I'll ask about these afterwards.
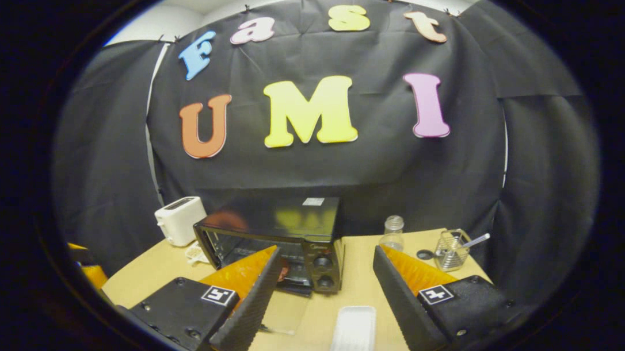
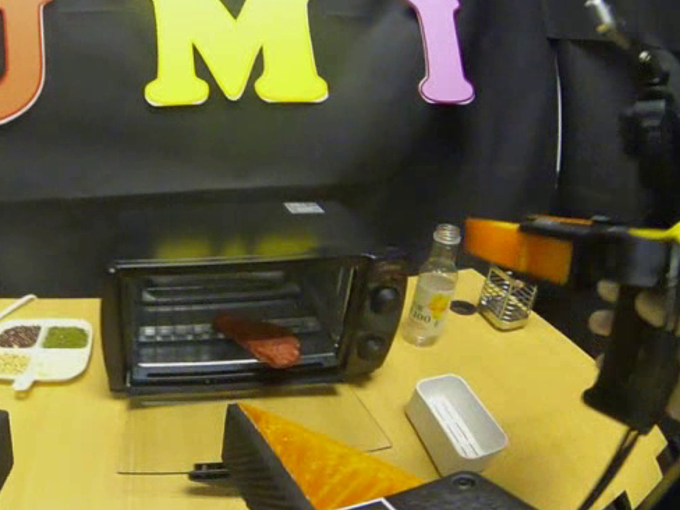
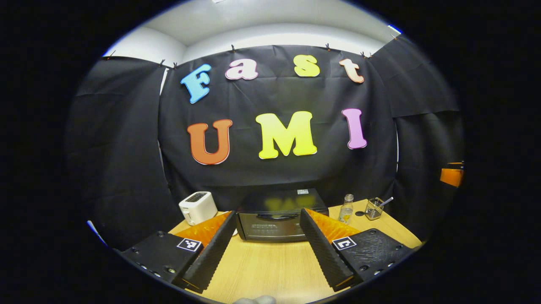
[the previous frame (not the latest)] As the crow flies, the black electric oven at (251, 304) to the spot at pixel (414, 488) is 545 millimeters.
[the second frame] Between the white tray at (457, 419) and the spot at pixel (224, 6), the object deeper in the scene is the spot at pixel (224, 6).
